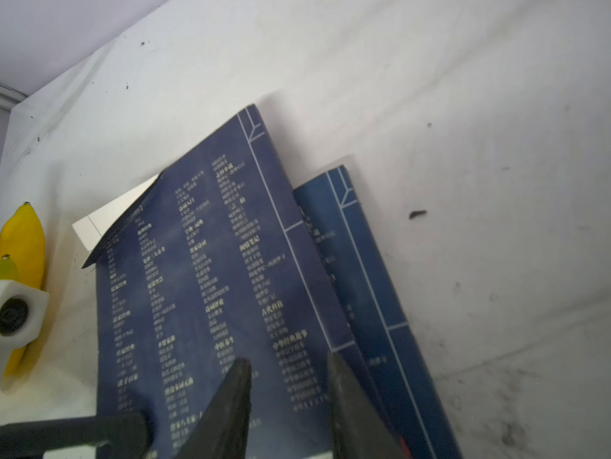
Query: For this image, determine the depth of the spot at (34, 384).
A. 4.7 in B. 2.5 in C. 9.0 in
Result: C. 9.0 in
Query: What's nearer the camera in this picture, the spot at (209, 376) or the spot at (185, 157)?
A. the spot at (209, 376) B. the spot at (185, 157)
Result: A. the spot at (209, 376)
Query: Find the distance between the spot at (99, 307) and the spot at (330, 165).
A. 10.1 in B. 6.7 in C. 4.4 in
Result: B. 6.7 in
